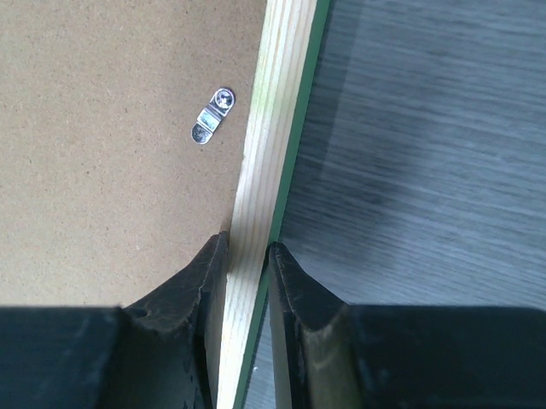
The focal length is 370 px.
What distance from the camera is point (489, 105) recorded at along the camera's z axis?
0.119 metres

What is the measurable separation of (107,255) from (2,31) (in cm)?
11.2

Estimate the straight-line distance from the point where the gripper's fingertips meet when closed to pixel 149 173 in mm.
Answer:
55

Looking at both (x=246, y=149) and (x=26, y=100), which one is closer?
(x=246, y=149)

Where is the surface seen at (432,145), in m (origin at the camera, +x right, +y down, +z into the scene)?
(0.054, -0.020, 0.128)

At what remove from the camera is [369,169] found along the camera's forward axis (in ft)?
0.447

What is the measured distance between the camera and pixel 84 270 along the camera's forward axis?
187 millimetres

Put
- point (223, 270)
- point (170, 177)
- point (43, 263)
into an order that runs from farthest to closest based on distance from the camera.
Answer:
point (43, 263) > point (170, 177) > point (223, 270)

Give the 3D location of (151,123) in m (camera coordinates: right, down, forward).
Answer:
(-0.051, -0.034, 0.151)

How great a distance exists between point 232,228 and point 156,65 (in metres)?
0.071

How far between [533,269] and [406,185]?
5.3 centimetres

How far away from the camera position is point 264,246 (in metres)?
0.140

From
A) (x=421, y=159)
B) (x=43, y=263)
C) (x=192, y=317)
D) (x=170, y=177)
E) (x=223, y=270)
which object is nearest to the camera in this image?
(x=192, y=317)

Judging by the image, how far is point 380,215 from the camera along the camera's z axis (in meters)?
0.141

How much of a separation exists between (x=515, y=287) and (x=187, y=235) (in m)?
0.130

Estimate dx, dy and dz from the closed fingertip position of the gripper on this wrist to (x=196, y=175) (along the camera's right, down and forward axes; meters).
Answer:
(-0.022, -0.030, 0.005)

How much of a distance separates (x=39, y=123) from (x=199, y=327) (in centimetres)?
17.0

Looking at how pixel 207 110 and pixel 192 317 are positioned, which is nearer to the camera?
pixel 192 317

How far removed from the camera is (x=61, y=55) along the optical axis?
0.502 ft

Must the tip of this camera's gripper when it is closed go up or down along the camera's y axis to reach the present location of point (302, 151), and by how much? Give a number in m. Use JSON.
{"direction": "up", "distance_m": 0.038}

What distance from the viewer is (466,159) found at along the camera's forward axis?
12.6cm

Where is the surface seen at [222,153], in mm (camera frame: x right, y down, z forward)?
(-21, -20, 148)

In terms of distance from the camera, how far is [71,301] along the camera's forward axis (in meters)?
0.197

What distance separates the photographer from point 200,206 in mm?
159

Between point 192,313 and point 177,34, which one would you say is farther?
point 177,34

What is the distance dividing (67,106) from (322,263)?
131 mm

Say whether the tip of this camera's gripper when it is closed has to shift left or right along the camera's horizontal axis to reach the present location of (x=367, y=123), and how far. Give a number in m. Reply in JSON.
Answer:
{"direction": "right", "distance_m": 0.043}
